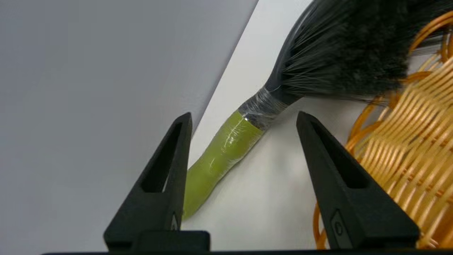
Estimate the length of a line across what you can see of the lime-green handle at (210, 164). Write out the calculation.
Physical size ≈ 2.5 cm
Edges: (200, 156), (223, 175)
Apparent size = sqrt((223 - 200)^2 + (175 - 156)^2) = 30 px
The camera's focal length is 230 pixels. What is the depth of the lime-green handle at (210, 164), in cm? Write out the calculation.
Distance from the camera = focal length * physical size / apparent size = 230 * 2.5 / 30 = 19.2 cm
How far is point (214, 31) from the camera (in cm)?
21.7
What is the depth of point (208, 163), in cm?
18.9
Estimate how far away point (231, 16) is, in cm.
21.8
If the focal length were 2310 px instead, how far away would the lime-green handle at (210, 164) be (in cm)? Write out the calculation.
Distance from the camera = focal length * physical size / apparent size = 2310 * 2.5 / 30 = 192.5 cm
